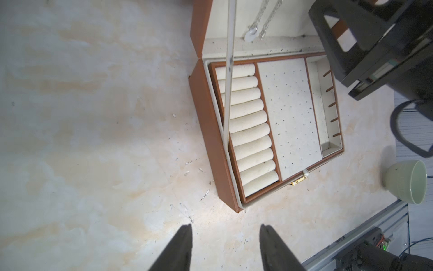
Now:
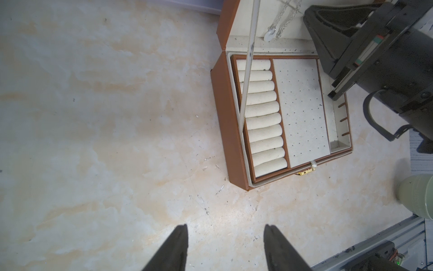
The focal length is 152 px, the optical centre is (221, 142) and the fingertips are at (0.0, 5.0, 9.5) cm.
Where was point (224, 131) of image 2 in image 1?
[206, 138]
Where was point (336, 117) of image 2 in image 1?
[327, 117]
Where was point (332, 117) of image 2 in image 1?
[322, 118]
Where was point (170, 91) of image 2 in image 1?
[140, 87]
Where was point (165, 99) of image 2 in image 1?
[134, 97]
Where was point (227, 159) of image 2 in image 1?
[211, 162]
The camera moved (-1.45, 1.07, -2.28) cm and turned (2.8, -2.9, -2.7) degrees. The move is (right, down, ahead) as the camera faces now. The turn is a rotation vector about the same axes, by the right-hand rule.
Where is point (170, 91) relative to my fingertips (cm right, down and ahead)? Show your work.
Same point in image 1: (140, 87)
Lens distortion: small
Without the rotation = (140, 87) rotated by (-2.8, 2.9, 2.7) degrees = (153, 93)
Disparity in x = 153 - 170 = -17 px
Pixels from centre = 153 - 221 = -68 px
Depth = (focal length * move right - pixels from centre * move ahead) / disparity = (152 * (-1.45) - (-68) * (-2.28)) / (-17) = (-220.4 - 155.04) / (-17) = -375.44 / (-17) = 22.1 cm
Right of the camera ≈ -7.4 cm
Down from the camera ≈ -7.1 cm
Offset = (right, down, depth) - fingertips = (-7.4, -7.1, 22.1) - (0.0, 5.0, 9.5) = (-7.4, -12.1, 12.6) cm
If I closed now, would that point be between the fingertips? no
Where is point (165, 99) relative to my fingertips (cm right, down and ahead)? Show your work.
Same point in image 1: (134, 97)
Lens distortion: small
Without the rotation = (134, 97) rotated by (-2.8, 2.9, 2.7) degrees = (147, 102)
Disparity in x = 147 - 165 = -18 px
Pixels from centre = 147 - 221 = -74 px
Depth = (focal length * move right - pixels from centre * move ahead) / disparity = (152 * (-1.45) - (-74) * (-2.28)) / (-18) = (-220.4 - 168.72) / (-18) = -389.12 / (-18) = 21.6 cm
Right of the camera ≈ -8.0 cm
Down from the camera ≈ -5.8 cm
Offset = (right, down, depth) - fingertips = (-8.0, -5.8, 21.6) - (0.0, 5.0, 9.5) = (-8.0, -10.8, 12.1) cm
If I closed now, would that point be between the fingertips? no
